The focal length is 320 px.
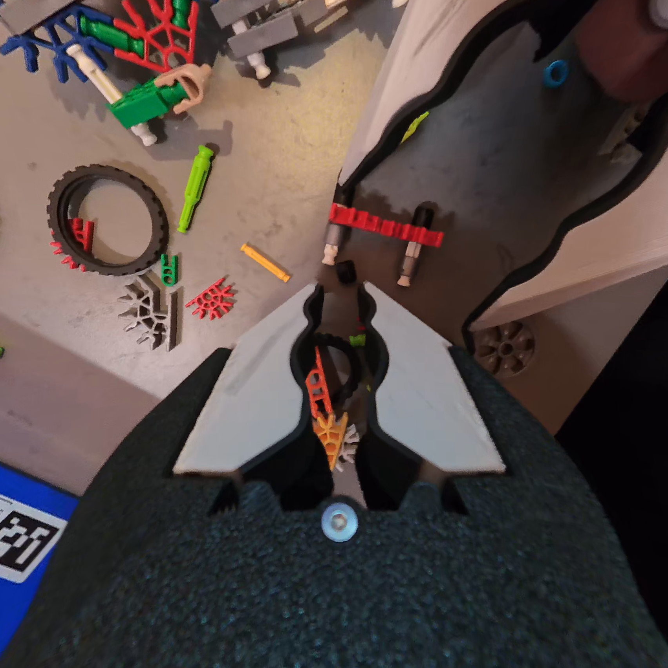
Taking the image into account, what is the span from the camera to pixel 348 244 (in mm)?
150

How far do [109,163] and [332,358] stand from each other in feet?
0.431

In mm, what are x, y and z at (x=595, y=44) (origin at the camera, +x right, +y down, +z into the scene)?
(89, -99, 99)

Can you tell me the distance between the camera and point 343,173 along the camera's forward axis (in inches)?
4.82

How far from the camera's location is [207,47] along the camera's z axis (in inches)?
4.86

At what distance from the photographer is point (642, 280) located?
0.161 meters

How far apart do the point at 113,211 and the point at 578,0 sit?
179 millimetres

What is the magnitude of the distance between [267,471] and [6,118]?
0.176m

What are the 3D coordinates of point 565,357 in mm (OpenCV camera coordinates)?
(130, 12, 173)

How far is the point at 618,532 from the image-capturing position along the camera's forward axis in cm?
15.7

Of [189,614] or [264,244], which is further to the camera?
[264,244]

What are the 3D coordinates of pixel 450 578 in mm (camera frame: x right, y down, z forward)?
(17, 35, 46)

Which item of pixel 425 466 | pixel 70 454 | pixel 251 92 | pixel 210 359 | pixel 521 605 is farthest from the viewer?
pixel 70 454

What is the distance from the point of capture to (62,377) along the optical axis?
0.164 meters

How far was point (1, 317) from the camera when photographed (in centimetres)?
15.3

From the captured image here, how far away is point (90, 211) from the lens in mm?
141

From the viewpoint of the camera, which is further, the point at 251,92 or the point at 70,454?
the point at 70,454

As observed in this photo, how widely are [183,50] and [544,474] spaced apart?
16.7cm

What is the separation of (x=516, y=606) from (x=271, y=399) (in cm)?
5.7

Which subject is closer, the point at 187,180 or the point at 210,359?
the point at 210,359

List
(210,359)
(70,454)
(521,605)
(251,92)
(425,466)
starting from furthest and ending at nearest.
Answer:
(70,454)
(251,92)
(210,359)
(425,466)
(521,605)

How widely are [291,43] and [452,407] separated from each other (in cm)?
15.2

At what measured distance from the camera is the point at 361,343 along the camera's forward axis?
16.0 centimetres
